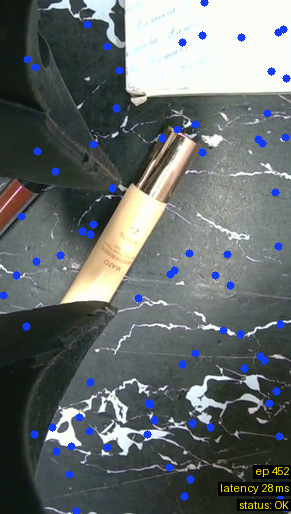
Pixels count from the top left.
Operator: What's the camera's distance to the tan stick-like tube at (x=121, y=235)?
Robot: around 0.169 m
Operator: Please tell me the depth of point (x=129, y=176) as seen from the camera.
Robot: around 0.172 m
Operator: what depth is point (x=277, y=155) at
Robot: around 0.162 m
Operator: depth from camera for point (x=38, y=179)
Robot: around 0.126 m
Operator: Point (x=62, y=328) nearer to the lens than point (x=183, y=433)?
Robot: yes
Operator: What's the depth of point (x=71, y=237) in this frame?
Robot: around 0.184 m
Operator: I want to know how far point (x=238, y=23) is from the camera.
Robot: around 0.137 m
